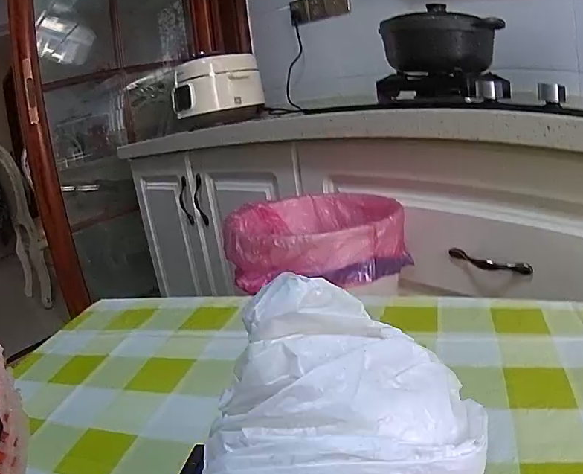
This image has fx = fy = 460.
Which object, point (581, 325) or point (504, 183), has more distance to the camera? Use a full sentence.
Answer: Seen from the camera, of point (581, 325) and point (504, 183) the further one is point (504, 183).
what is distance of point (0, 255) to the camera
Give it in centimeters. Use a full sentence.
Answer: The estimated depth of point (0, 255) from the camera is 422.1 cm.
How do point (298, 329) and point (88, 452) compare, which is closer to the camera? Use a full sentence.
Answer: Of point (298, 329) and point (88, 452), the lower depth value goes to point (298, 329).
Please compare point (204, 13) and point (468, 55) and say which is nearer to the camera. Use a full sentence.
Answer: Measured from the camera, the closer of point (204, 13) and point (468, 55) is point (468, 55).
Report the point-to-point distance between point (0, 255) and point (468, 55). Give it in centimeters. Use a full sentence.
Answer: From point (0, 255) to point (468, 55) it is 487.3 cm.
